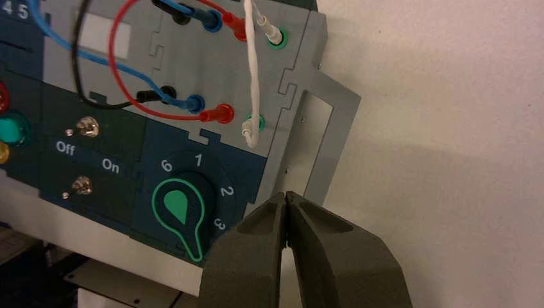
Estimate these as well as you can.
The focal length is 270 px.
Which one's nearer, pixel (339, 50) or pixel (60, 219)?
Pixel (339, 50).

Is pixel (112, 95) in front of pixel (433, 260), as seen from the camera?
Yes.

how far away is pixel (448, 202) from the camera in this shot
24.5 centimeters.

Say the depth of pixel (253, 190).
20.1 centimeters.

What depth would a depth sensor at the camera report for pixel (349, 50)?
24.0 centimeters.

